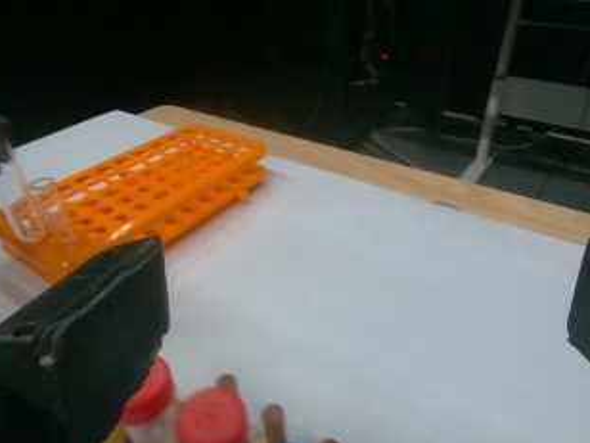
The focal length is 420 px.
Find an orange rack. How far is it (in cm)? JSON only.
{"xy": [152, 192], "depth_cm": 38.2}
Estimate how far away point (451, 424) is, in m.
0.25
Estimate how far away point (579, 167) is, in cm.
177.5
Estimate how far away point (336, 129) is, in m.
1.77
